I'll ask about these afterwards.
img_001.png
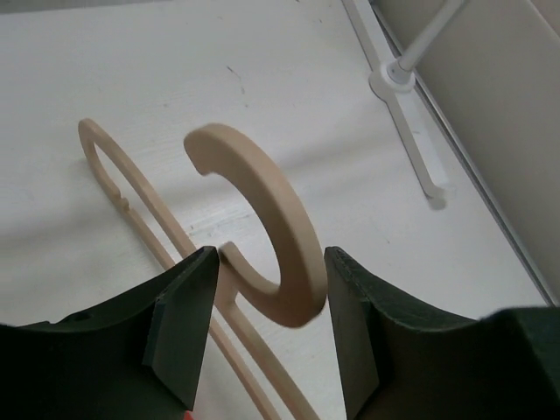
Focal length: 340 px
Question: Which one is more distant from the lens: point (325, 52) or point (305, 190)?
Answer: Point (325, 52).

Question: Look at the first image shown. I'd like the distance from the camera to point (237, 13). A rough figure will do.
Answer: 448 mm.

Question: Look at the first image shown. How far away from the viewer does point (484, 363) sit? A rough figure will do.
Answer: 38 mm.

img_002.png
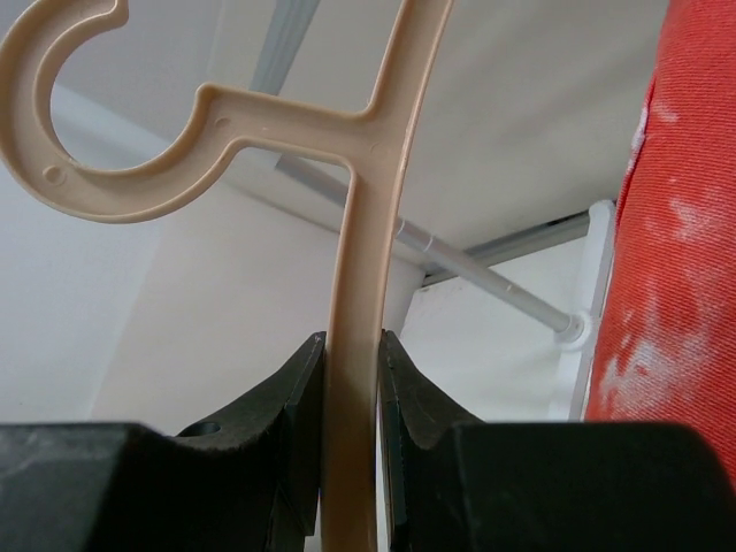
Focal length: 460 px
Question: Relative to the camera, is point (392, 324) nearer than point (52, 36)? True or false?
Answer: False.

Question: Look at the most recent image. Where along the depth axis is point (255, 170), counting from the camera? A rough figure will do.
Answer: 972 mm.

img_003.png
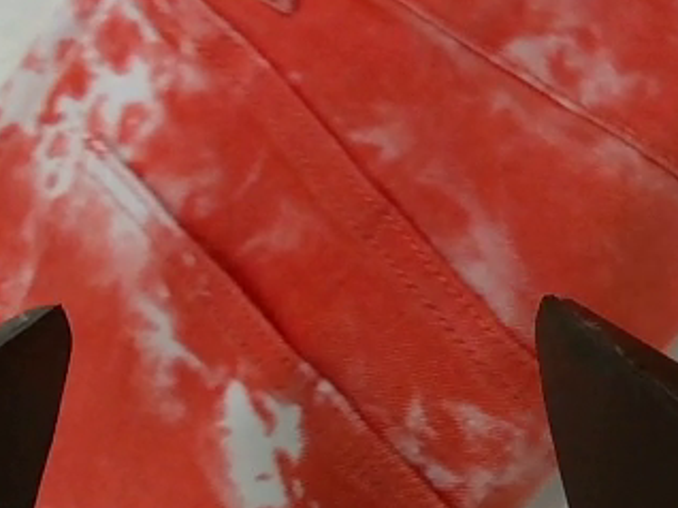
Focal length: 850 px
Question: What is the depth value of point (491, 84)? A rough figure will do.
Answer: 188 mm.

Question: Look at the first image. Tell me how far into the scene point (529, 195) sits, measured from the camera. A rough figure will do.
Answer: 470 mm.

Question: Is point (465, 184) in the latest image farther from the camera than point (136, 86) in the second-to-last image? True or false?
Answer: False.

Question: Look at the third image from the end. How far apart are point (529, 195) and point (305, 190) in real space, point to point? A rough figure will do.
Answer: 326 mm.

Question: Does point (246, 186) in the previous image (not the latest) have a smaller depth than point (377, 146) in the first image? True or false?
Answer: False.

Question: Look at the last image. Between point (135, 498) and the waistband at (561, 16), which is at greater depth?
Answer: Point (135, 498).

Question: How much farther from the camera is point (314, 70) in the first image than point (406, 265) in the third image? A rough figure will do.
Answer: 260 mm.

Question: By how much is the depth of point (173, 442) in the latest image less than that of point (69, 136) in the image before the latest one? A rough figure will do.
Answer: 617 mm.

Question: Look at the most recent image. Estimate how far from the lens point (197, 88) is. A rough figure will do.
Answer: 218 mm.

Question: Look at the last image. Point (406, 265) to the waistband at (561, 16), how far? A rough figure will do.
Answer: 65 mm.

